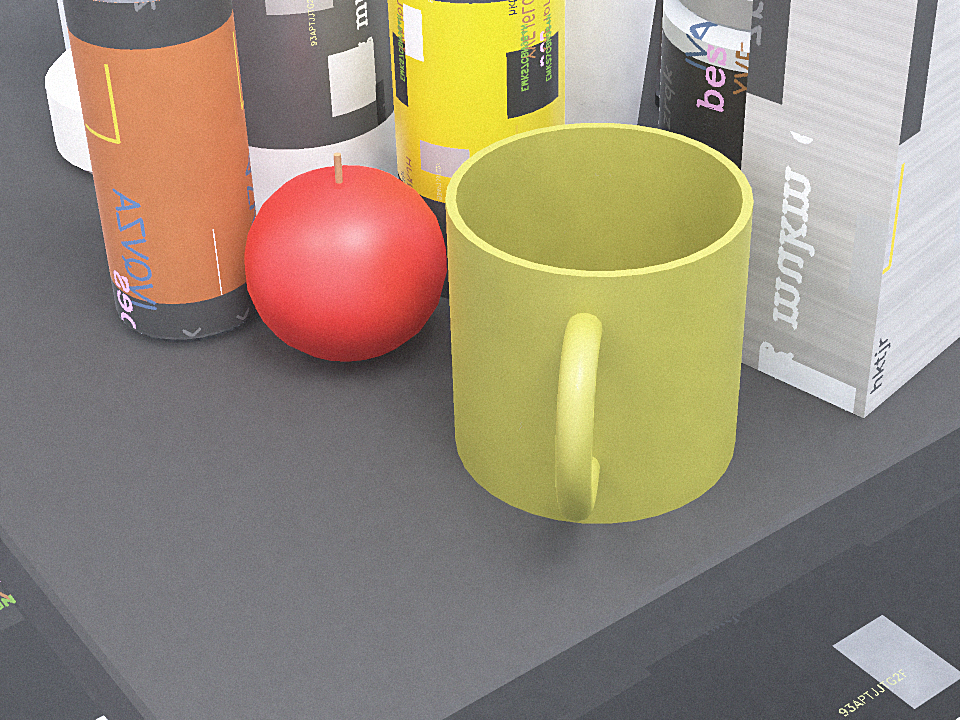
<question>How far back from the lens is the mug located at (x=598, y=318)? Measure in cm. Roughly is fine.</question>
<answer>approximately 48 centimetres</answer>
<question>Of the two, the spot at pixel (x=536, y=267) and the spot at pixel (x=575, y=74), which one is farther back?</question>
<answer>the spot at pixel (x=575, y=74)</answer>
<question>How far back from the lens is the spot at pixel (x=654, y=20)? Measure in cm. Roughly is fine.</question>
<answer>approximately 82 centimetres</answer>
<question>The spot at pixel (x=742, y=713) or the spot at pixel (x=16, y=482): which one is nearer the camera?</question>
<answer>the spot at pixel (x=16, y=482)</answer>
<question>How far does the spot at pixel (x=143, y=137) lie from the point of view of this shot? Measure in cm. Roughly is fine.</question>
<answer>approximately 56 centimetres</answer>
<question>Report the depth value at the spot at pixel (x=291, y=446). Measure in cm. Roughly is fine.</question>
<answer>approximately 56 centimetres</answer>
